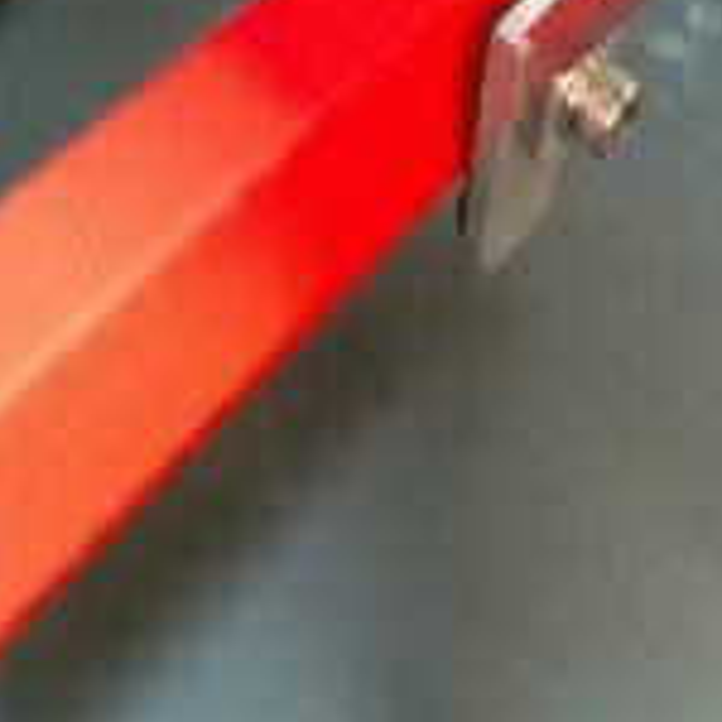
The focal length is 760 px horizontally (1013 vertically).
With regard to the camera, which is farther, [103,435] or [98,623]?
[98,623]

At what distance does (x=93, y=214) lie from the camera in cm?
10.5

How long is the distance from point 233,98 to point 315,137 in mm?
14

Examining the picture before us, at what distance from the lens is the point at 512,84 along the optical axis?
11.5 centimetres

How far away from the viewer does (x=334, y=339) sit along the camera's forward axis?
0.173m

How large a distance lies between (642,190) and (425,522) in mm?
88

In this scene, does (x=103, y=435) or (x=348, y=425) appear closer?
(x=103, y=435)

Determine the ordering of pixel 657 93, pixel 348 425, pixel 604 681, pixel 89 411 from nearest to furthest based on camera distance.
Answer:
pixel 89 411
pixel 604 681
pixel 348 425
pixel 657 93

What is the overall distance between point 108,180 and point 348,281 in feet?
0.138

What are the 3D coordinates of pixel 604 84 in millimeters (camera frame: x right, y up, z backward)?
(38, 32, -115)

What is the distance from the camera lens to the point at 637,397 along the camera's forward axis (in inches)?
6.53

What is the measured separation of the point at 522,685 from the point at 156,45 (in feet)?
0.518

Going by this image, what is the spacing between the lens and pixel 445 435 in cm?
16.3

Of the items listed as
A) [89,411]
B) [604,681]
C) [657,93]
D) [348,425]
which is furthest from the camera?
[657,93]

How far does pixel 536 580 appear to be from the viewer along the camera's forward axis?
0.496 feet

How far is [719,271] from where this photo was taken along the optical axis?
0.179 m

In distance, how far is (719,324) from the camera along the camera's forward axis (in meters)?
0.173

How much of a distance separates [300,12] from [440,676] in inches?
3.69

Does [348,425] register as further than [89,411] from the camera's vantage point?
Yes

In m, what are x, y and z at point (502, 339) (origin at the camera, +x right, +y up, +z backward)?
(0.032, 0.004, -0.172)

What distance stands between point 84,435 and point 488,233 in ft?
0.239

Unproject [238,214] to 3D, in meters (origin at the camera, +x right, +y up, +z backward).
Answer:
(-0.018, 0.016, -0.109)

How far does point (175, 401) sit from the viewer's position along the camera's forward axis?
0.113m
